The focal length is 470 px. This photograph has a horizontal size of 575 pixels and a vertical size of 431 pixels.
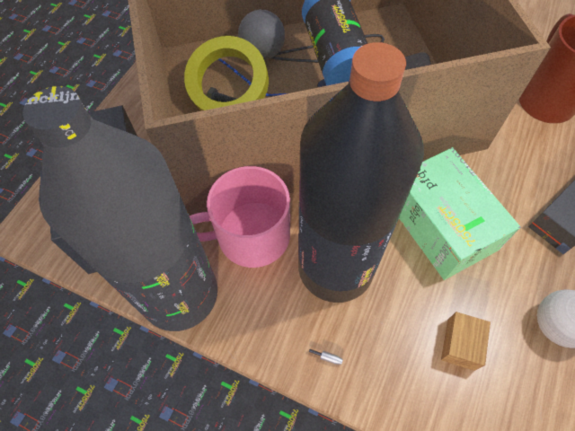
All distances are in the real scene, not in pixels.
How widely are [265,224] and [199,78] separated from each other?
22.8cm

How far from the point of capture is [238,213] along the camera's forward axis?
0.568 m

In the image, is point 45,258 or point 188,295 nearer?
point 188,295

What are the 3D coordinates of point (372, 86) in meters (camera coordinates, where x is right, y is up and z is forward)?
(0.047, 0.072, 0.261)

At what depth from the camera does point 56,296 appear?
1386mm

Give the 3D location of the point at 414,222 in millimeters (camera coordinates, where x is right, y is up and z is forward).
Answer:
(145, -8, 532)

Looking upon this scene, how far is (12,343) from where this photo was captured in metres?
1.324

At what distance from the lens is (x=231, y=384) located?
4.145 feet

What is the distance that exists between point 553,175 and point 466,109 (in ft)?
0.553

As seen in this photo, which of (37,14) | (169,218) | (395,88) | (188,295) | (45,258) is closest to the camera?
(395,88)

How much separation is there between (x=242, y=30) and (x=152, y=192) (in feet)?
1.358

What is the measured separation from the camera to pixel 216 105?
614mm

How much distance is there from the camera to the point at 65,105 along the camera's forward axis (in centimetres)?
25.2

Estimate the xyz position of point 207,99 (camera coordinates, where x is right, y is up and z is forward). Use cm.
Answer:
(-10.6, 15.4, 61.6)

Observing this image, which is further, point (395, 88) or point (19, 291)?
point (19, 291)

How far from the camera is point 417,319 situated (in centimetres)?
50.8

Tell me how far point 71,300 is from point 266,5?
1.081 meters

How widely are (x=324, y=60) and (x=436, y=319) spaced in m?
0.318

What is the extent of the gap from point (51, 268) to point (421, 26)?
60.7cm

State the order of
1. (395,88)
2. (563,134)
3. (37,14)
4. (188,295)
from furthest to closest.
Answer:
1. (37,14)
2. (563,134)
3. (188,295)
4. (395,88)

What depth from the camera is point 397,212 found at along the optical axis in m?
0.356

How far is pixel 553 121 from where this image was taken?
62.6 centimetres

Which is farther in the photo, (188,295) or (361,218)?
(188,295)
